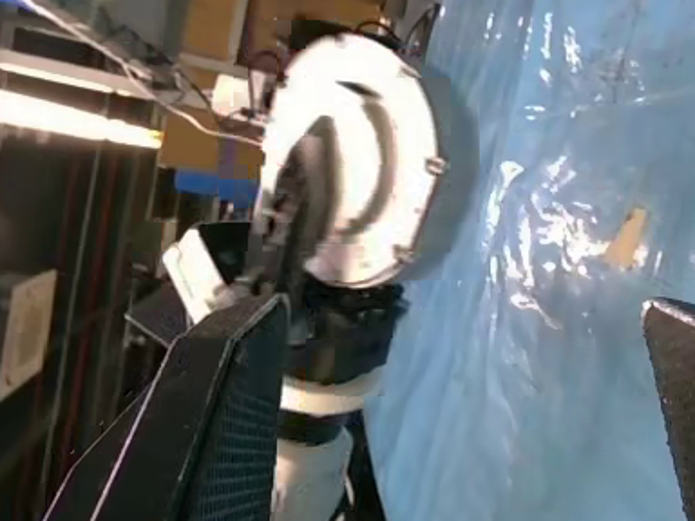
- Tell me how far it is between the surface at [161, 514] and the housing at [359, 179]. (Unit: inches) Number only.
= 7.8
- What depth does the camera see the housing at [359, 179] at (inches)? Number only.
= 9.9
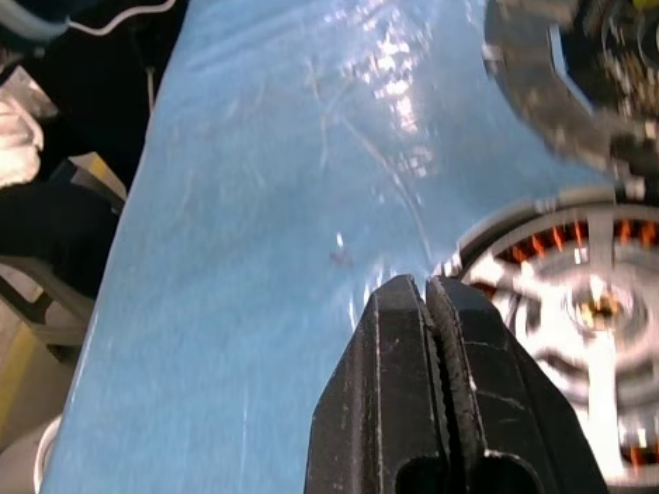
- Tell me how far it is between the housing at [631, 375] and the rotor at [658, 326]. (Unit: inches) Number only.
= 0.6
- What depth does the camera see the rotor at [658, 326] at (inches)? Number only.
= 5.1
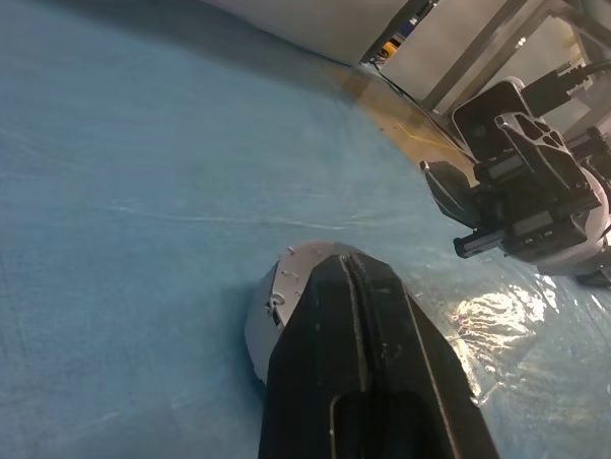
- Tell me how far it is between the surface at [543, 413] and the housing at [270, 297]. (Unit: inches) Number only.
= 10.6
- What depth does the camera see the surface at [195, 223] at (inches)? Number only.
= 9.6
